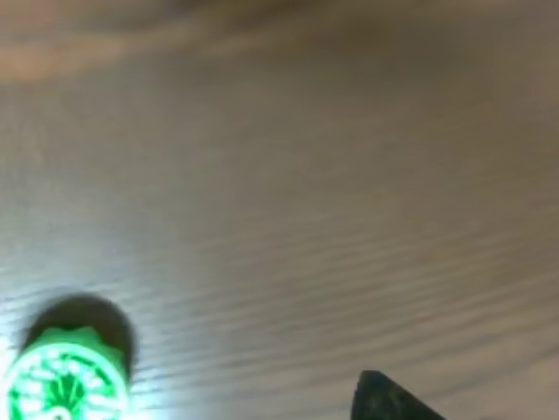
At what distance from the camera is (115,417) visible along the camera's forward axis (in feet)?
0.725

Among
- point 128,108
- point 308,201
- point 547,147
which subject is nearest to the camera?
point 128,108

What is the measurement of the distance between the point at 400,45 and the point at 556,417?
182 millimetres

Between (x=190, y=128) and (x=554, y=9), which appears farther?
(x=554, y=9)

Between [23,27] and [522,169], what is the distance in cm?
22.1

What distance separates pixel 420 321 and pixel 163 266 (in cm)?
11.6

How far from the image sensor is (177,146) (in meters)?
0.239

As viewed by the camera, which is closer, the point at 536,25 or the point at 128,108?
the point at 128,108

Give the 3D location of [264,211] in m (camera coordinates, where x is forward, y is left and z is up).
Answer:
(0.250, 0.007, -0.001)

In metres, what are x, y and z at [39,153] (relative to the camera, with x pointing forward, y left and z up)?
(0.226, 0.100, 0.024)

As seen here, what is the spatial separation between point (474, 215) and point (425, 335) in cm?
5.7

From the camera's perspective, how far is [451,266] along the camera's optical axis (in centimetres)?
27.1

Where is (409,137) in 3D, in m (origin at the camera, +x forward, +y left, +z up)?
(0.260, -0.054, 0.031)

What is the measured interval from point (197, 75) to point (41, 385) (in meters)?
0.140

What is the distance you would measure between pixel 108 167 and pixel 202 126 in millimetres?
43

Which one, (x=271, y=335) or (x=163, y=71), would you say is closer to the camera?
(x=163, y=71)

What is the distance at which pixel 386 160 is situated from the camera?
25.9 centimetres

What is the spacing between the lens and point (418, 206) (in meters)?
0.265

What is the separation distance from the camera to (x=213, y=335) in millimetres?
251

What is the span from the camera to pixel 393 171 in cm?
26.0

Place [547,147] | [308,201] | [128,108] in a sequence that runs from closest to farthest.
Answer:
[128,108] → [308,201] → [547,147]

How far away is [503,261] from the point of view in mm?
276

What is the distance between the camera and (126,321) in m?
0.242
